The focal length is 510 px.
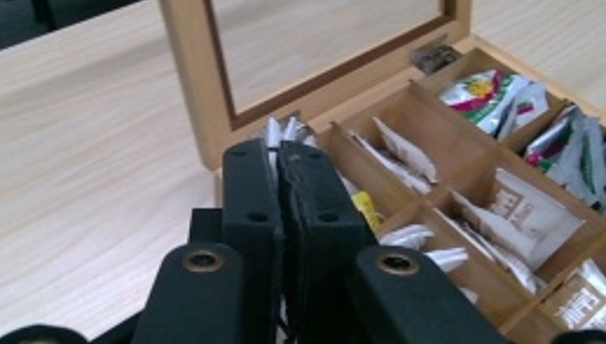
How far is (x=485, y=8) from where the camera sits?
0.551 m

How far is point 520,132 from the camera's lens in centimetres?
32.8

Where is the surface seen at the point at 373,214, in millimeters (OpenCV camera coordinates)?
(39, 24, 301)

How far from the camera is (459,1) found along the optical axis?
0.368 m

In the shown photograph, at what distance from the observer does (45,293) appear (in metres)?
0.298

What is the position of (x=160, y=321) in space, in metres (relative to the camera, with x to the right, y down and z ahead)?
(-0.017, 0.018, 0.060)

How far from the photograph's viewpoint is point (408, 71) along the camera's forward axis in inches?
13.88

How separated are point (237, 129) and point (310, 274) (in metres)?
0.209

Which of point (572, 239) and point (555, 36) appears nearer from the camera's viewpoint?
point (572, 239)

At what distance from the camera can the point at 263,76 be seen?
28.9 cm

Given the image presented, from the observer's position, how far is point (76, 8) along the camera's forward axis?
1463 mm

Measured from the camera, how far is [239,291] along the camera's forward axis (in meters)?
0.067

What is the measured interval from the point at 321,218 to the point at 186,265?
0.024 meters

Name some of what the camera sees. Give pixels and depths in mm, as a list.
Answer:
- open box (422, 108): 347 mm

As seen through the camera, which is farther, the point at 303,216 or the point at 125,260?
the point at 125,260

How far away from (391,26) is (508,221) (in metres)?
0.142

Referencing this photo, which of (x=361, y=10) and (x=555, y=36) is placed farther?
(x=555, y=36)

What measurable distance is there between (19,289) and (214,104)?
0.172 metres
